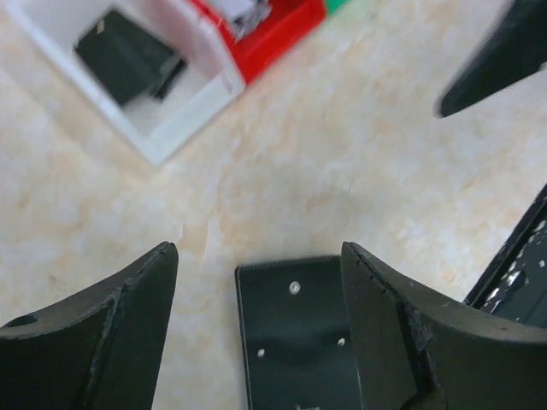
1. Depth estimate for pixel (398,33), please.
About 0.427 metres.
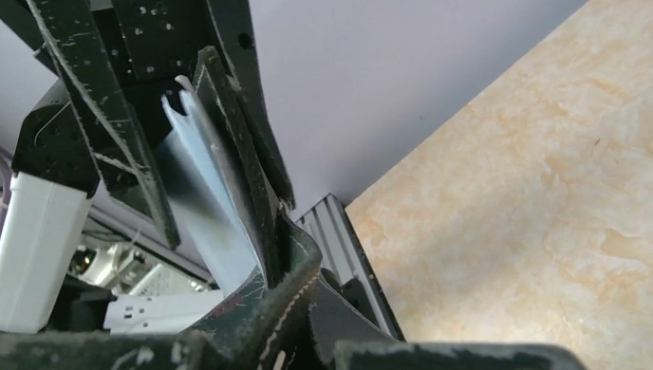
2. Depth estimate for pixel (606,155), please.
About 0.478 metres.
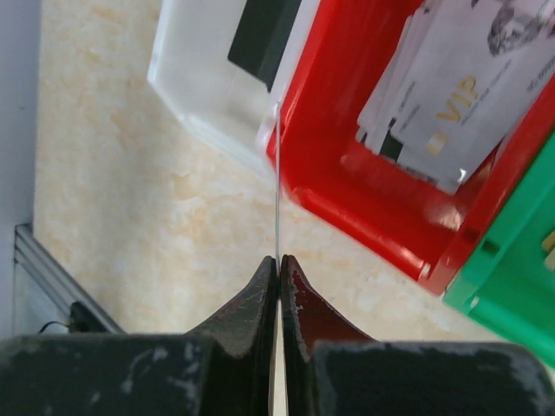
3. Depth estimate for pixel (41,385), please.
About 0.031 metres.
